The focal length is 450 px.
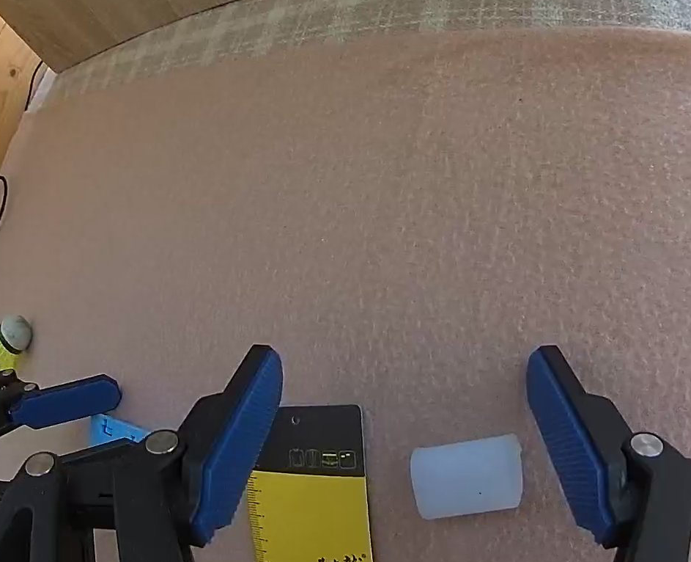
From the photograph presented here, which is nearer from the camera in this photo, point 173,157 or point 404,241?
point 404,241

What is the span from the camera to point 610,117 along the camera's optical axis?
11.9cm

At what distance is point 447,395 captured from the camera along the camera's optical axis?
0.425 feet

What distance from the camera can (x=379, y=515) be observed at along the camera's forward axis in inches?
5.17

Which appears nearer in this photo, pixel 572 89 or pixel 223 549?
pixel 572 89

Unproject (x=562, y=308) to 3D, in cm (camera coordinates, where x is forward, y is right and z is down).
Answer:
(11.8, 6.1, 0.9)

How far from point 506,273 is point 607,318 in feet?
0.109

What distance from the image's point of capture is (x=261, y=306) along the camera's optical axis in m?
0.172

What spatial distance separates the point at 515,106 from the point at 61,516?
167 millimetres

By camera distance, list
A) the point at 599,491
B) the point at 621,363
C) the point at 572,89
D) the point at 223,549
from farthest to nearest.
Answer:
the point at 223,549 > the point at 572,89 > the point at 621,363 > the point at 599,491

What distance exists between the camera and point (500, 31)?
0.473 feet

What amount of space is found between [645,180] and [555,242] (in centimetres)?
3.5

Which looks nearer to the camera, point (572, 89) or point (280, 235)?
point (572, 89)

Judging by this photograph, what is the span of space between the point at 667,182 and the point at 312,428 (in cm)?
13.9

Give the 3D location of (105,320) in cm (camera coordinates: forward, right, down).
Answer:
(22.6, -13.4, 2.4)

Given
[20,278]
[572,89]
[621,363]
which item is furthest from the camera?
[20,278]

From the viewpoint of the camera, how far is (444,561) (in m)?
0.118

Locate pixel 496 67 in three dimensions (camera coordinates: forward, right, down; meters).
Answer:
(0.143, 0.053, -0.076)

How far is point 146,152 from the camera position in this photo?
24.3 centimetres

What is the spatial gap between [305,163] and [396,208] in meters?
0.047

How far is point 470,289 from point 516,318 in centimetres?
1.7

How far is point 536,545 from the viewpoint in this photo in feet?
0.348

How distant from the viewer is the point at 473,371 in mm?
127
